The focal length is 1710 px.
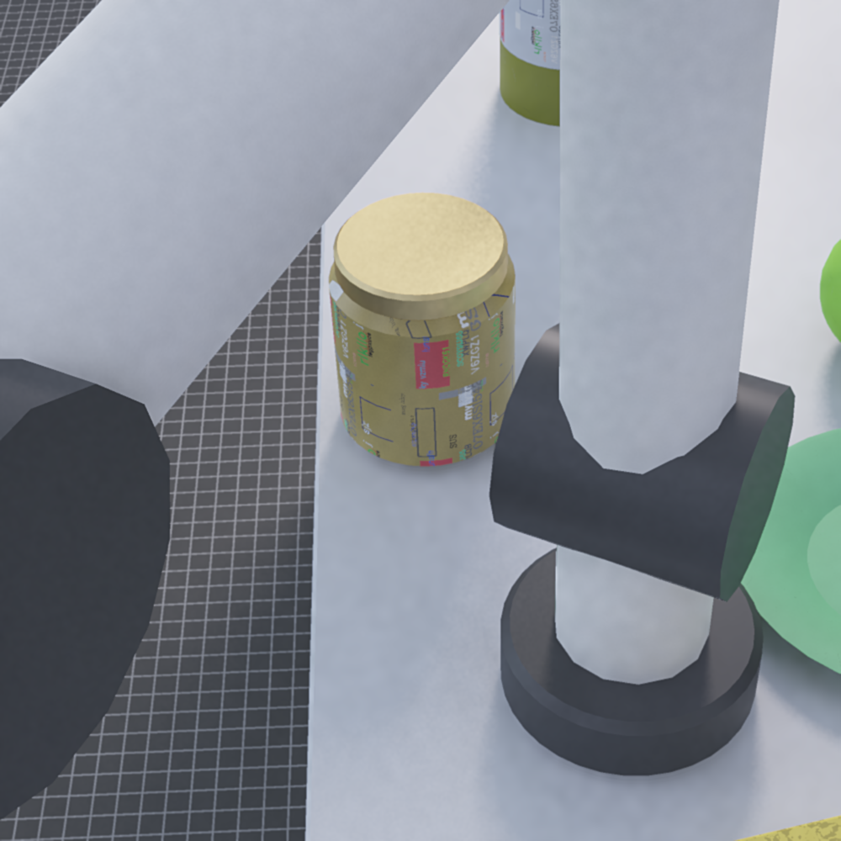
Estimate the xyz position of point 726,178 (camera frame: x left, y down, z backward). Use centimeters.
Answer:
(-9.2, -7.3, -51.3)

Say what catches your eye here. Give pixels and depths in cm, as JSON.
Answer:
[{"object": "jar", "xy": [423, 327], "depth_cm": 76.2}]

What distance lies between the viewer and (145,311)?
0.314 m

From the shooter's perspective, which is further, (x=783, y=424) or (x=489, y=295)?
(x=489, y=295)

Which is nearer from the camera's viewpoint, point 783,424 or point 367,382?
point 783,424

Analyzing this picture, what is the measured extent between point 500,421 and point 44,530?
0.539 metres

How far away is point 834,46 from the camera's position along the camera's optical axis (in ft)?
3.564

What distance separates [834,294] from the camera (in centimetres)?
84.0

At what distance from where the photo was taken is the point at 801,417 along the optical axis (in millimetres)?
842

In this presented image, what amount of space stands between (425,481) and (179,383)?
0.492 m

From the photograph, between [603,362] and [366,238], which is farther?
[366,238]

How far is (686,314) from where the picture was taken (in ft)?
1.794

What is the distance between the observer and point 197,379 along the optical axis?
196.7 centimetres

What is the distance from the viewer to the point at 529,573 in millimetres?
729

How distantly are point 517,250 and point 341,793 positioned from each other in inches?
14.32

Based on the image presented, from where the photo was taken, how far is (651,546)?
1.992ft

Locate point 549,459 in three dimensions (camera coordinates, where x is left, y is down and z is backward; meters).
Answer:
(-0.046, 0.014, -0.612)

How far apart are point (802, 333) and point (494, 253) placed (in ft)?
0.670
